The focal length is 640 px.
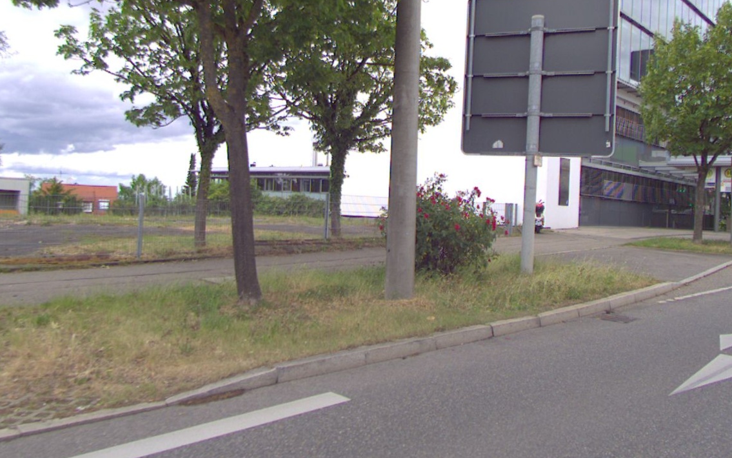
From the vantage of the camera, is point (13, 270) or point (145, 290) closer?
point (145, 290)

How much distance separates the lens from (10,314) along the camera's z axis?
6.68m

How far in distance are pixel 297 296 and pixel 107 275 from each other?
138 inches

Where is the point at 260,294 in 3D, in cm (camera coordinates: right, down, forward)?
(-125, 75, 761)

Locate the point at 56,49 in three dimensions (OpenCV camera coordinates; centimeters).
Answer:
(-630, -351, 1267)

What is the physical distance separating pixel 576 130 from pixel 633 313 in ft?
13.5

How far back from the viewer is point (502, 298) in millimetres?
8862

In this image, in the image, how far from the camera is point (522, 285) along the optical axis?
10.1 m

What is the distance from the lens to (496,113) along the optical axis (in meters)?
12.3

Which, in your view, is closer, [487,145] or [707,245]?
[487,145]

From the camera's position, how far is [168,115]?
1356cm

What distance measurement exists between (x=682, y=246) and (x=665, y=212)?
20.1m

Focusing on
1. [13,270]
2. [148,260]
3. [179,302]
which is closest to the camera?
[179,302]

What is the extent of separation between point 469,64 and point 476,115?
99cm

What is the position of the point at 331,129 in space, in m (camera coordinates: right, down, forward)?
(-0.94, -2.60, 17.25)

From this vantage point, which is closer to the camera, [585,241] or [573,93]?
[573,93]

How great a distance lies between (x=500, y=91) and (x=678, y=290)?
4.61 meters

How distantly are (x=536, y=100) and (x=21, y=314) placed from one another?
899cm

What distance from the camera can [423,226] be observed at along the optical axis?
986 cm

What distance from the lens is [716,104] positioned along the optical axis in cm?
1955

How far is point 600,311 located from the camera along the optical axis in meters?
8.98

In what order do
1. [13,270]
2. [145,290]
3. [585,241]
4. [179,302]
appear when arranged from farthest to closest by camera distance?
[585,241] > [13,270] > [145,290] > [179,302]

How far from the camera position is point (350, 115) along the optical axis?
1746 centimetres
